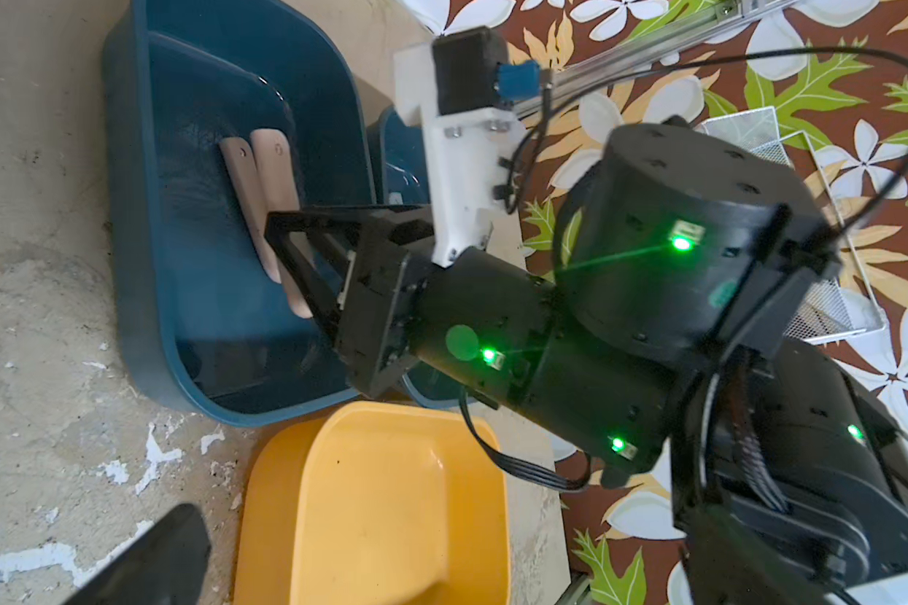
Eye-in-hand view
From the lens, the yellow storage box at (370,599) is about 36.4cm away.
To aim the arm at the yellow storage box at (370,599), jog it 5.7cm left and 28.8cm down.
